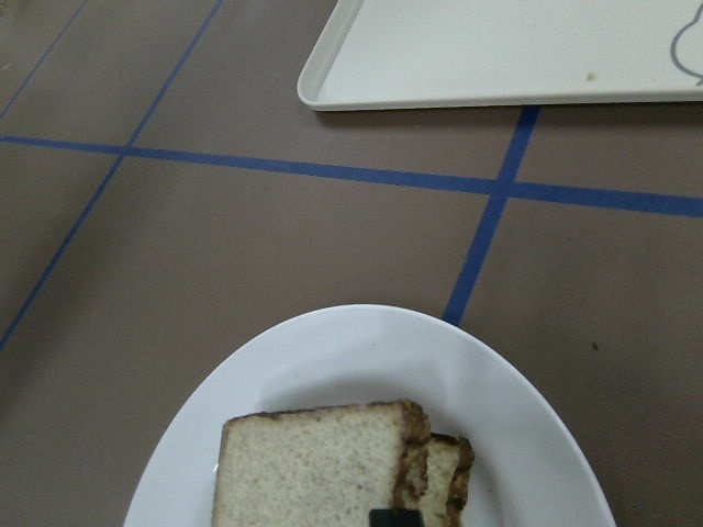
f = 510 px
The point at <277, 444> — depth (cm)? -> 21.3 centimetres
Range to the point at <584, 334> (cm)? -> 22.5 centimetres
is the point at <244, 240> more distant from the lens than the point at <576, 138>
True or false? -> true
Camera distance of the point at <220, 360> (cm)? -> 32.2 centimetres
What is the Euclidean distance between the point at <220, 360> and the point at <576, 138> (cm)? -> 24.6 centimetres
